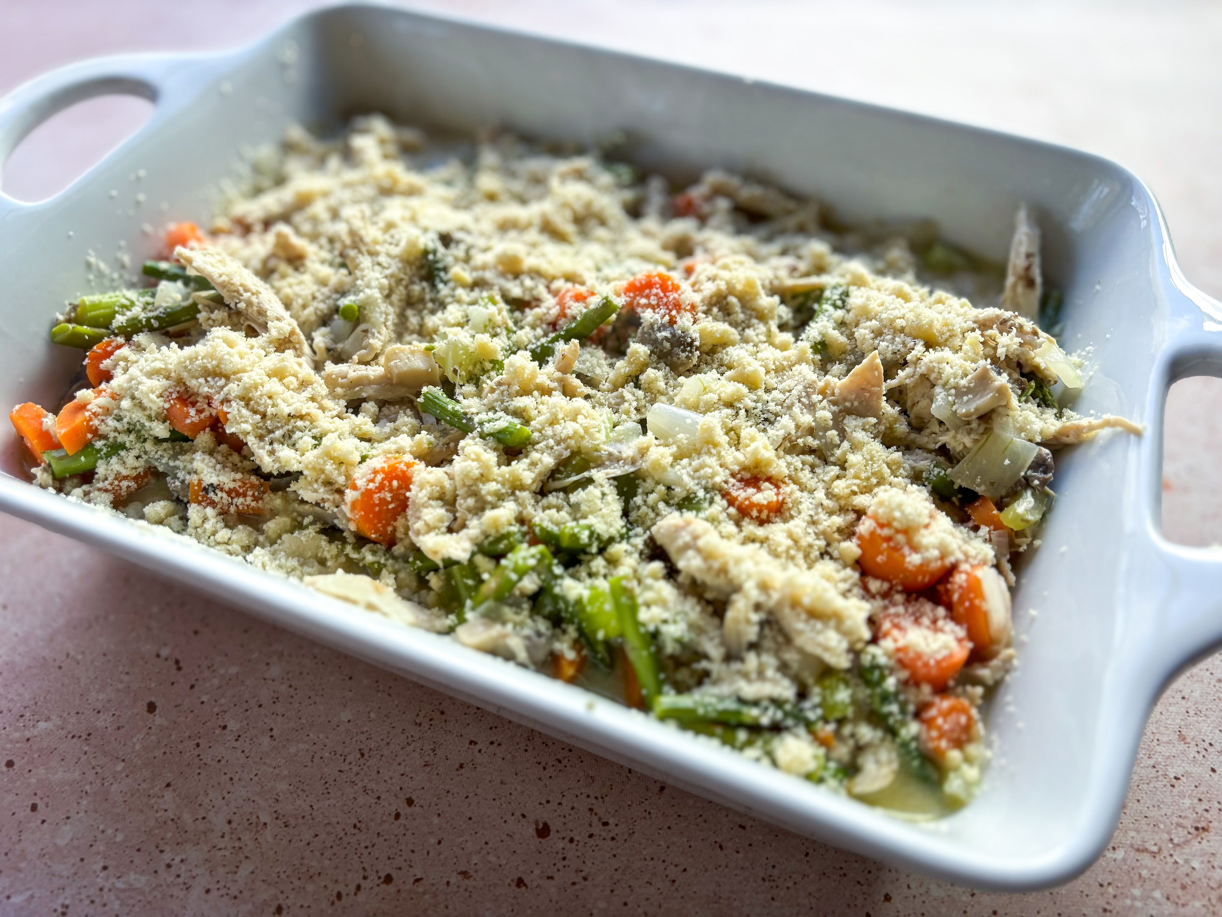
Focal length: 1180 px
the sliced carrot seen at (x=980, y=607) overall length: 24 mm
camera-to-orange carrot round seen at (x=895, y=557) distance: 306 mm
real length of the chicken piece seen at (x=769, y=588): 60 mm
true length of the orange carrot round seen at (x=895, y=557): 24 mm
